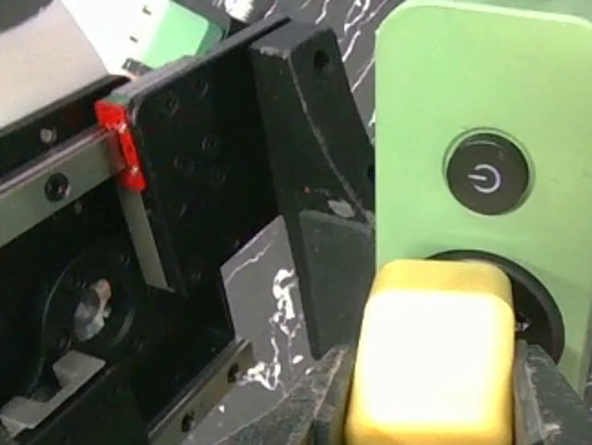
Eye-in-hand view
Tell me the distance from the viewpoint to pixel 481,62. Answer in a sentence.

It's about 13.4 cm away.

Give the pixel coordinates of the yellow USB charger plug.

428,444

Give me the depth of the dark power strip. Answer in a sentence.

I can't spot any dark power strip.

